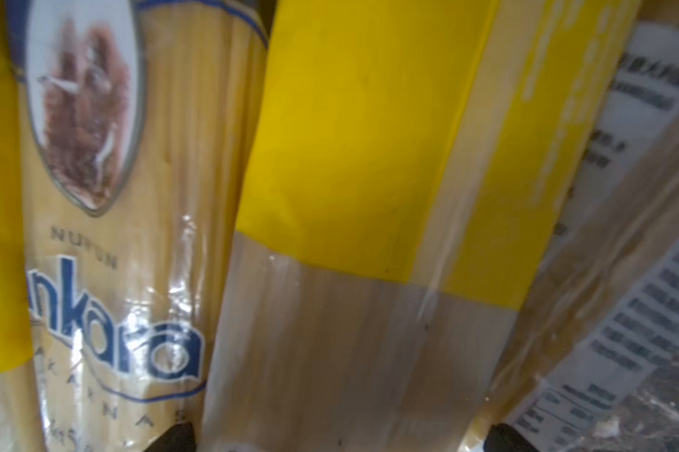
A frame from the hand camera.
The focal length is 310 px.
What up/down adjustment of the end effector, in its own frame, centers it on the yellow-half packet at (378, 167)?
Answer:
Up: 7.4 centimetres
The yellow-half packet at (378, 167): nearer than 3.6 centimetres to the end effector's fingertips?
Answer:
No
